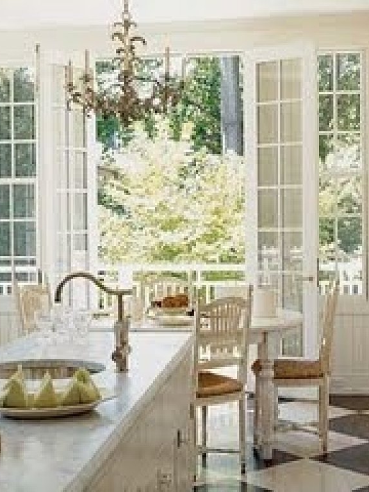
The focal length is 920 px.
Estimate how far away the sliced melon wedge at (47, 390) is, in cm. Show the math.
Edges: (46, 373), (46, 408)
Real size ≈ 7.8 cm
Apparent size = 408 − 373 = 35 px
Distance = focal length × real size / apparent size = 920 × 7.8 / 35 = 205.0 cm
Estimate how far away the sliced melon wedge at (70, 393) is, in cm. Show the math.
Edges: (71, 381), (71, 405)
Real size ≈ 5.5 cm
Apparent size = 405 − 381 = 24 px
Distance = focal length × real size / apparent size = 920 × 5.5 / 24 = 210.8 cm
